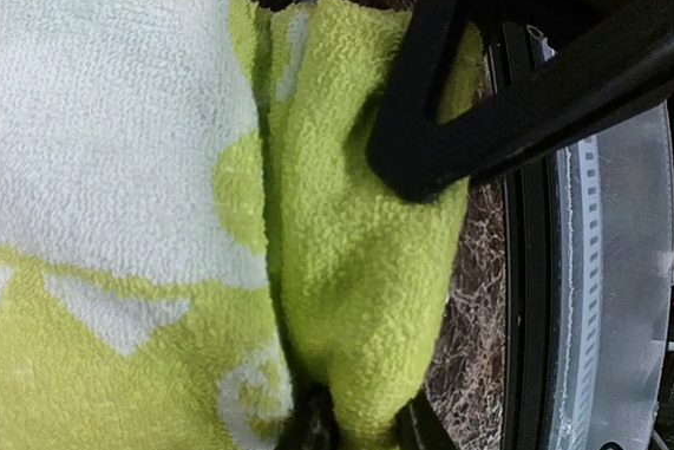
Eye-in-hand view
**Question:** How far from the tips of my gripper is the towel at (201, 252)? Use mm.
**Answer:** 56

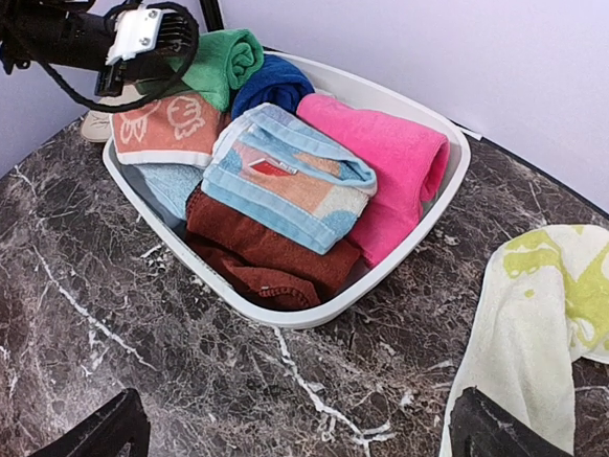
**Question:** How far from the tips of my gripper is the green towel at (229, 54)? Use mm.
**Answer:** 307

